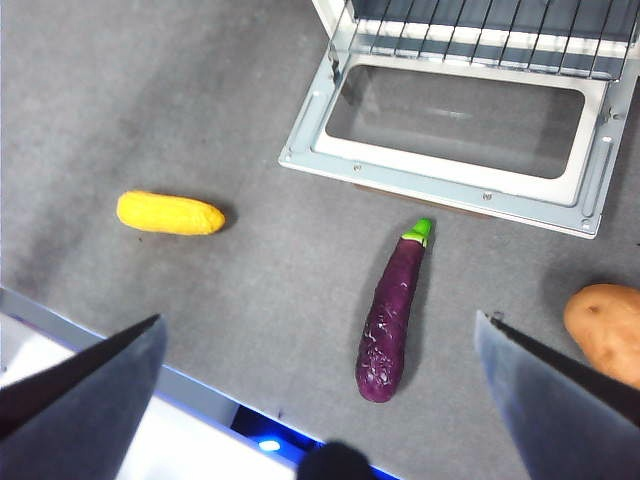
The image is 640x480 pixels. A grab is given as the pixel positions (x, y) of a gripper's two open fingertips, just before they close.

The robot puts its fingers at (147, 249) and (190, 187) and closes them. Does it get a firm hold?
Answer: Yes

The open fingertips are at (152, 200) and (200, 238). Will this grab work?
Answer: No

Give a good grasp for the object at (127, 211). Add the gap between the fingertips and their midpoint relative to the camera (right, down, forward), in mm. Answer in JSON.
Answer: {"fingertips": [[168, 244], [185, 193]], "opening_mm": 61, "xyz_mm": [-172, -22, 514]}

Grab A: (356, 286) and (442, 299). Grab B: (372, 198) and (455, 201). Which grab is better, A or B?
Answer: A

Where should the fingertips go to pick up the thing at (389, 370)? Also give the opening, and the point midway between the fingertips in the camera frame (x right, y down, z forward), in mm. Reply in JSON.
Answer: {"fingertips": [[366, 297], [425, 309]], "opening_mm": 56, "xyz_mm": [62, 60, 417]}

